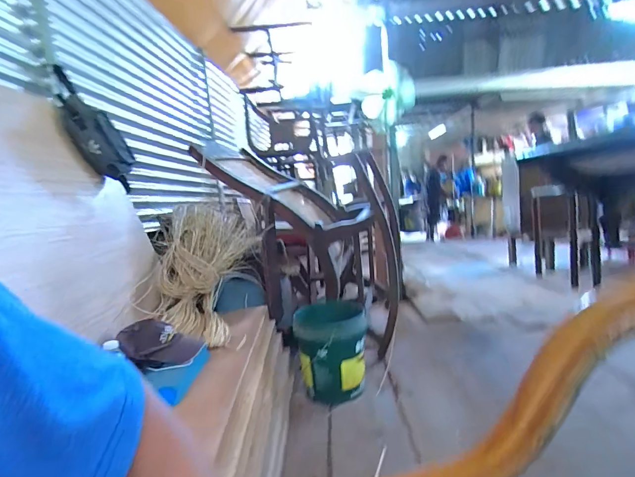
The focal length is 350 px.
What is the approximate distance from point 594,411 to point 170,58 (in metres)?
2.911

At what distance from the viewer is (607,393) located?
123.7cm

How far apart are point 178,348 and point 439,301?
1.900 meters

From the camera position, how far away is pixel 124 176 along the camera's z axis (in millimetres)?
1383

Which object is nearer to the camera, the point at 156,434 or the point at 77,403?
the point at 77,403

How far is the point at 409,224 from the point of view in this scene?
2601 millimetres

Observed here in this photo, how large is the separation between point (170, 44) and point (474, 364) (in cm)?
263.2

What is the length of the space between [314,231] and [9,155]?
1.107 metres

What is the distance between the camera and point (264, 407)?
1.104 m

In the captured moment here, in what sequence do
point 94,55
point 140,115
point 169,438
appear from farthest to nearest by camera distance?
point 140,115, point 94,55, point 169,438

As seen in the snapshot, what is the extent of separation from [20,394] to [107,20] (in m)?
2.197

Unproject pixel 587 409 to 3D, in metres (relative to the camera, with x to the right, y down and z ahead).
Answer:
(0.879, 0.557, 1.150)

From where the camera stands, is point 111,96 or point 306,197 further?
point 306,197

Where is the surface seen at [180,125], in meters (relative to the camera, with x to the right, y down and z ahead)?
(-0.983, -0.814, 2.538)

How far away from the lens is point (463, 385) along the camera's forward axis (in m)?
1.425

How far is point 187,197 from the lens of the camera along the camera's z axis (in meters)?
2.407

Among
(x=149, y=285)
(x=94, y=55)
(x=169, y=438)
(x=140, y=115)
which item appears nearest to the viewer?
(x=169, y=438)

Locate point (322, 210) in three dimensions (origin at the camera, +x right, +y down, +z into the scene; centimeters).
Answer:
(3.3, -17.2, 219.9)

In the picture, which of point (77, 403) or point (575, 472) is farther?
point (575, 472)

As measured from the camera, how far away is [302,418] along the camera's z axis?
4.649 feet

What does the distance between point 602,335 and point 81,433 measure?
0.437 metres

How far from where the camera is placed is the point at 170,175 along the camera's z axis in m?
2.261

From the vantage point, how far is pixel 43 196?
3.541 feet
